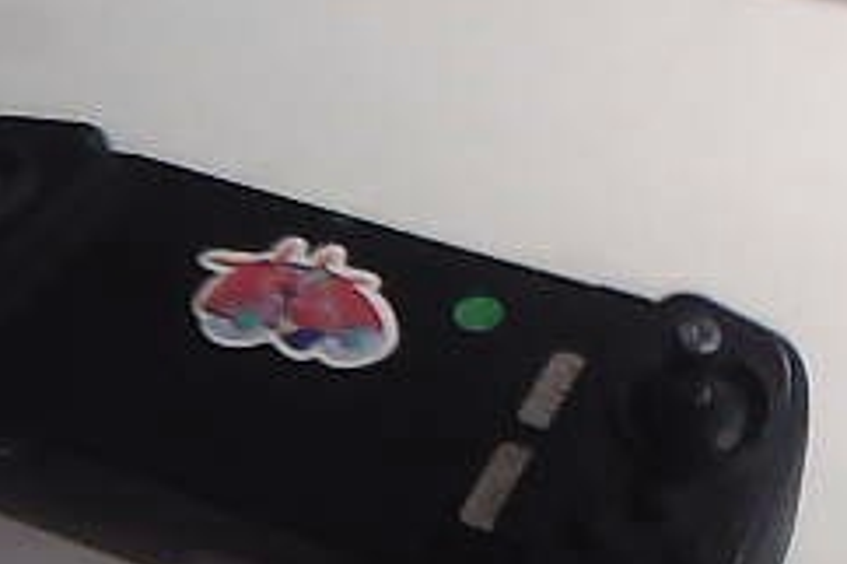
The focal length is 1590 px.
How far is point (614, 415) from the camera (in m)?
0.300
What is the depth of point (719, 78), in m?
0.437
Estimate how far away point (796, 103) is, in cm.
42.8
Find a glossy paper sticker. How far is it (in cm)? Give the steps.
Pixel: (299, 296)
Edge pixels: (203, 285), (393, 314)
Apparent size = sqrt((393 - 203)^2 + (314 - 285)^2) = 192 px
Real size: about 4.1 cm
Distance = focal length * real size / apparent size = 1590 * 4.1 / 192 = 34.0 cm
